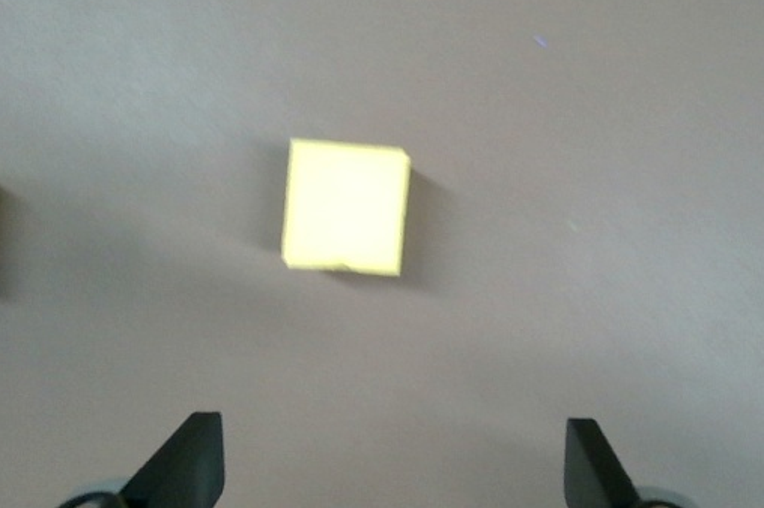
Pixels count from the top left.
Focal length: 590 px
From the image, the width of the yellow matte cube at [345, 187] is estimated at 0.06 metres.
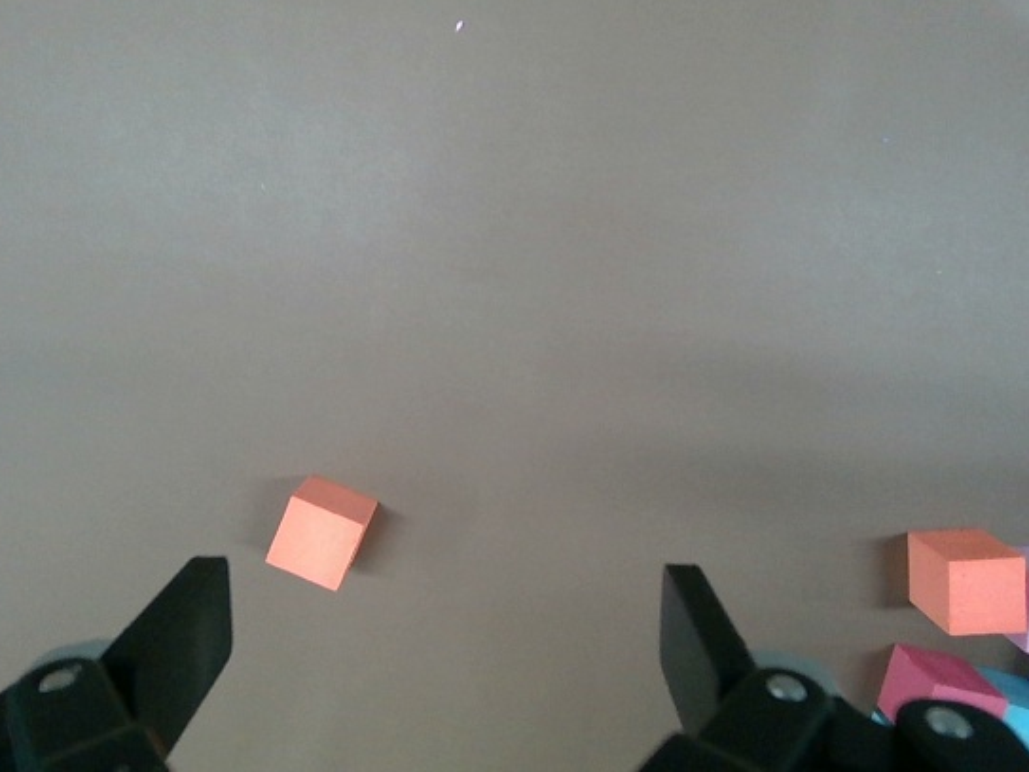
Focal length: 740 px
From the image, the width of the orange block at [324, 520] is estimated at 0.06 metres.
